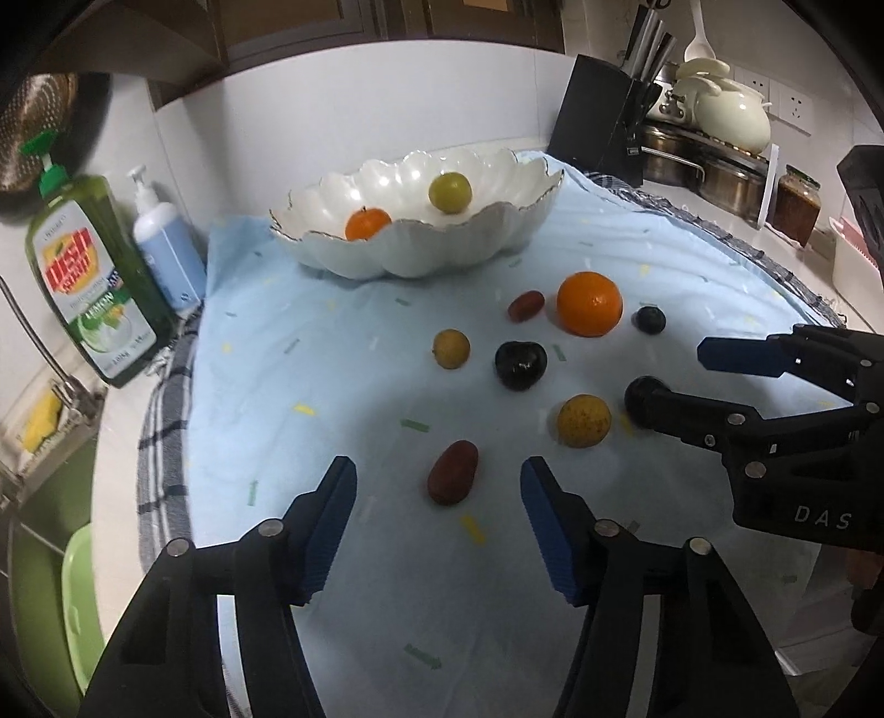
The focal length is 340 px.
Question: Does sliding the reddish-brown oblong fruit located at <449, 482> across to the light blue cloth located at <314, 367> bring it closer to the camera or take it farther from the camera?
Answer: farther

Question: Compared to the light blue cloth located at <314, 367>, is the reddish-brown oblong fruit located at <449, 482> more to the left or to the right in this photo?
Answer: right

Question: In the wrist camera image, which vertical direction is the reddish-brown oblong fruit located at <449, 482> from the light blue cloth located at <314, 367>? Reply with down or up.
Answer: down

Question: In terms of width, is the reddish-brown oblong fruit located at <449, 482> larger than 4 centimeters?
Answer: no

